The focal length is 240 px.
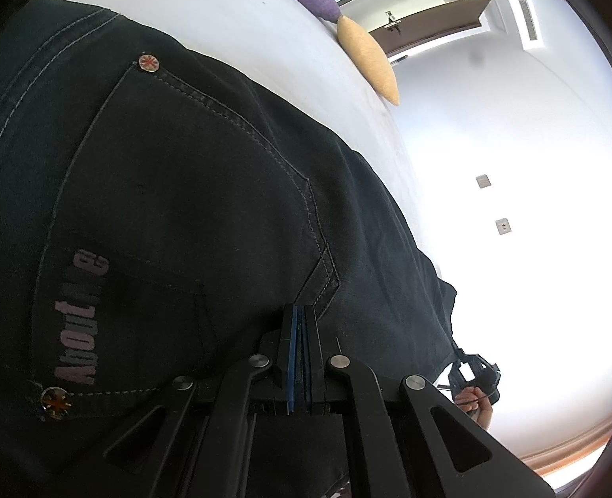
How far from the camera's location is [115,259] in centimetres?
7.3

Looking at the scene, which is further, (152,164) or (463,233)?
(463,233)

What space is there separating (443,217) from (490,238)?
1.182 feet

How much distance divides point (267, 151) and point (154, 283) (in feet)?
0.35

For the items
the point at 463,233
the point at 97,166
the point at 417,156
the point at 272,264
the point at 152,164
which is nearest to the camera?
the point at 97,166

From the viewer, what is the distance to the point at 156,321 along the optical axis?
0.08 m

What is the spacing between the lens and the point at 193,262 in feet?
0.33

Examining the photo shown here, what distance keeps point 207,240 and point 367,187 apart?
180mm

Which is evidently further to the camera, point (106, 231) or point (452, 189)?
point (452, 189)

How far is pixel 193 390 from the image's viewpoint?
0.06m

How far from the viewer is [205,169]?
11.3 centimetres

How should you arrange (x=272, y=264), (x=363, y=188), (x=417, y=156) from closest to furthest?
(x=272, y=264), (x=363, y=188), (x=417, y=156)

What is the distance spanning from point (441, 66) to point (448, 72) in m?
0.17

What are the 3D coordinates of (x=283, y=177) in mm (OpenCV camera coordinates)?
(-15, -46, 154)

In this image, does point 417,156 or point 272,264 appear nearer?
point 272,264

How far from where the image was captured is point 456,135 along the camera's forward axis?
152.1 cm

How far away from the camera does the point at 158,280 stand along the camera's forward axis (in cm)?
8.6

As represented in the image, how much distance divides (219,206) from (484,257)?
158.8cm

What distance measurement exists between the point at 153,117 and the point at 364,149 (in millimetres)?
369

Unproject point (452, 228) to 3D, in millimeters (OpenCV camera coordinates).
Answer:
(948, -134, 1386)

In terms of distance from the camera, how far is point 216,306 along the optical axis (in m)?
0.10

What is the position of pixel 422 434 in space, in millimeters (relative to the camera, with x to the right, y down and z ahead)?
(31, 49, 45)

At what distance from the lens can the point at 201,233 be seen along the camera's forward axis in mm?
106
